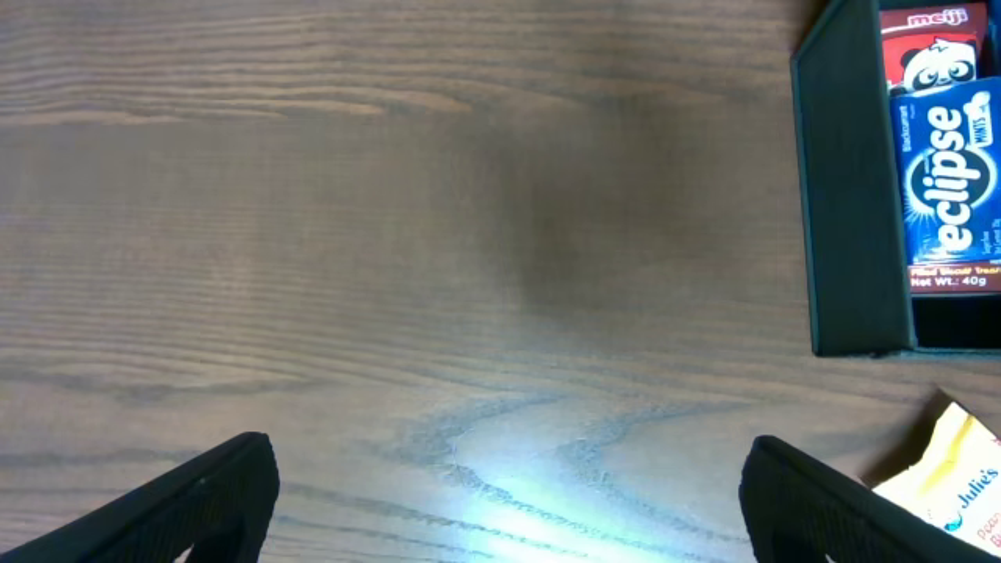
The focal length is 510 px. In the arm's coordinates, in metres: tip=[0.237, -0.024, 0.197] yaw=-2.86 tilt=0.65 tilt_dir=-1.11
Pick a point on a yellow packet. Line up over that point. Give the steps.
Yellow packet: pixel (947, 490)
Going straight down, the gripper lands at: (547, 403)
Offset right in the image: about 0.196 m
Offset up in the image: about -0.038 m
Image right, in the arm's axes = (cos(yaw), sin(yaw)) = (cos(-2.86), sin(-2.86)) = (-0.961, -0.278)
Image up, in the arm's axes = (-sin(yaw), cos(yaw)) = (0.278, -0.961)
Move = offset right * image right + offset up * image up = 0.196 * (-0.961, -0.278) + (-0.038) * (0.278, -0.961) = (-0.199, -0.018) m
New position = tip + move = (0.237, -0.024) + (-0.199, -0.018) = (0.038, -0.042) m
Length of the move = sqrt((-0.199)^2 + (-0.018)^2) = 0.200 m
Lined up to begin with (within 0.02 m)? 0.200 >= 0.02, so no
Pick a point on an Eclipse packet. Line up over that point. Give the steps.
Eclipse packet: pixel (947, 118)
Going straight down, the gripper lands at: (547, 403)
Offset right in the image: about 0.175 m
Offset up in the image: about 0.126 m
Image right, in the arm's axes = (cos(yaw), sin(yaw)) = (cos(-2.86), sin(-2.86)) = (-0.961, -0.278)
Image up, in the arm's axes = (-sin(yaw), cos(yaw)) = (0.278, -0.961)
Move = offset right * image right + offset up * image up = 0.175 * (-0.961, -0.278) + 0.126 * (0.278, -0.961) = (-0.133, -0.170) m
New position = tip + move = (0.237, -0.024) + (-0.133, -0.170) = (0.104, -0.194) m
Length of the move = sqrt((-0.133)^2 + (-0.170)^2) = 0.216 m
Lined up to begin with (within 0.02 m)? 0.216 >= 0.02, so no
